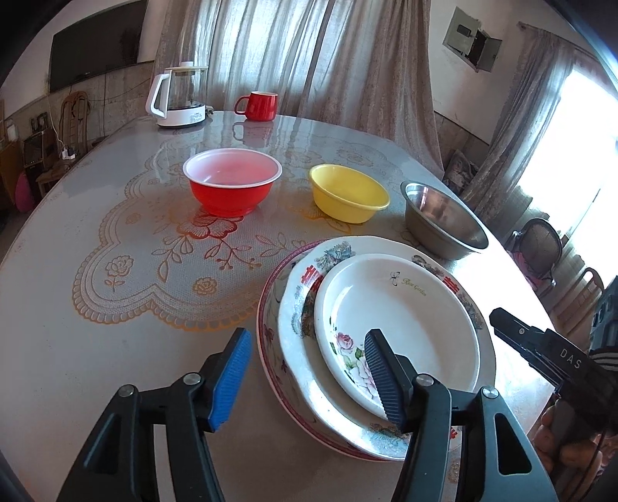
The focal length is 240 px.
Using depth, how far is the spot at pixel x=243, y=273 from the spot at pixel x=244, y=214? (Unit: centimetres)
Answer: 9.1 cm.
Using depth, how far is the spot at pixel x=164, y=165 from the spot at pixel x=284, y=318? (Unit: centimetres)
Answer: 34.9 cm.
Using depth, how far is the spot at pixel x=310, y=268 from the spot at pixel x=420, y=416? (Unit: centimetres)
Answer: 13.9 cm.
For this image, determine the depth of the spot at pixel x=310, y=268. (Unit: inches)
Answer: 7.3 in.
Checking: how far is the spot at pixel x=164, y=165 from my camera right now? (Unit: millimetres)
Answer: 318 mm.
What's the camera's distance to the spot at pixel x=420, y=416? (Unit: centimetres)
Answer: 5.8 cm.
